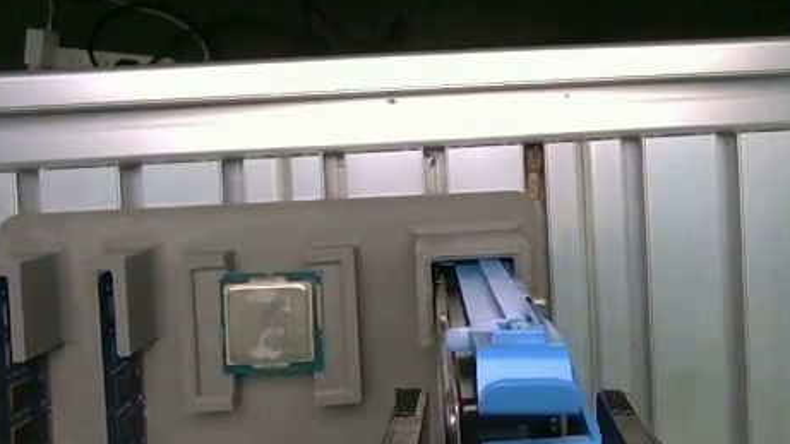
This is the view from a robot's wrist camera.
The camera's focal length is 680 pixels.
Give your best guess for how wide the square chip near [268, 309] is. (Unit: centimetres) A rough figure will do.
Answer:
3
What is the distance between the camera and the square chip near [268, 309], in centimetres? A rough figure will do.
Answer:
25
